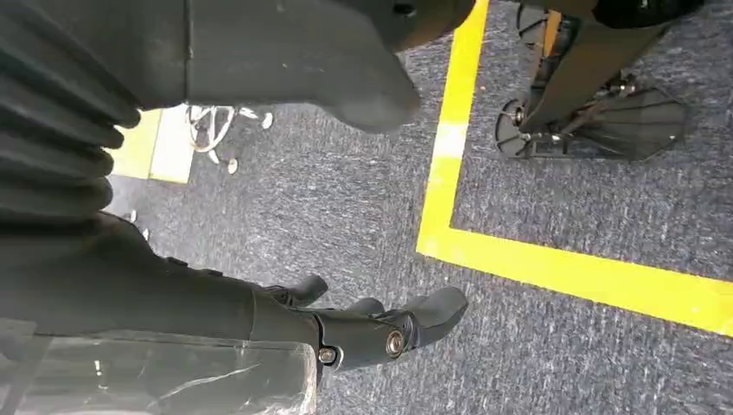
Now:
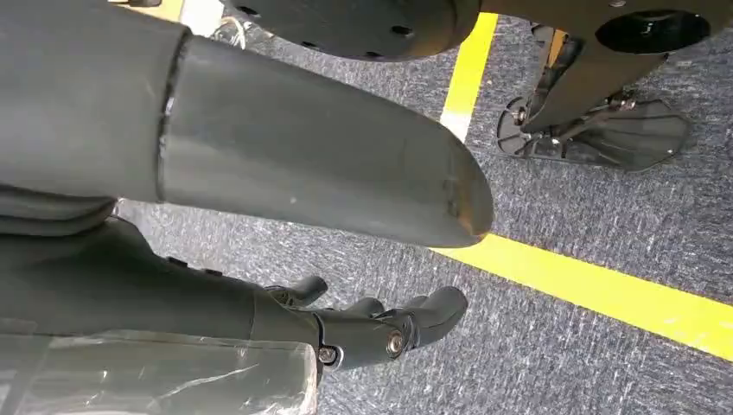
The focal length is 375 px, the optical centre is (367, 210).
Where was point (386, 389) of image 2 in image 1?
[407, 409]
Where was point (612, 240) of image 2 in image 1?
[624, 232]
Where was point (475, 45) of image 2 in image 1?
[465, 54]
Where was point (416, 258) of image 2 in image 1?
[425, 270]
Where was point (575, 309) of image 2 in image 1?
[594, 306]
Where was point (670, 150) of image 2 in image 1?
[672, 136]
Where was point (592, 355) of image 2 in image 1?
[619, 353]
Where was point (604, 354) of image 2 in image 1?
[631, 351]
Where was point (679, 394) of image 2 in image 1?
[716, 386]
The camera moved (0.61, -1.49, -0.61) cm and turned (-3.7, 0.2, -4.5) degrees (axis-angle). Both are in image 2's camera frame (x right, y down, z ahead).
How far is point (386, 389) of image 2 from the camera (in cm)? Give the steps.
Same point in image 1: (407, 409)
Lens distortion: small
Without the rotation = (407, 409) rotated by (3.7, -0.2, 4.5) degrees = (390, 381)
Disparity in y = 381 - 389 = -8 px, too small to triangulate
Depth by eye ≈ 62.1 cm
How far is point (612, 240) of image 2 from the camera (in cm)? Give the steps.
Same point in image 1: (624, 232)
Lens distortion: small
Without the rotation = (624, 232) rotated by (3.7, -0.2, 4.5) degrees = (620, 228)
Disparity in y = 228 - 240 = -12 px
Pixels from centre = 228 - 210 = 18 px
Depth = (focal length * move down - pixels from centre * move ahead) / disparity = (375 * (-1.49) - 18 * (-0.61)) / (-12) = (-558.75 - (-10.98)) / (-12) = -547.77 / (-12) = 45.6 cm
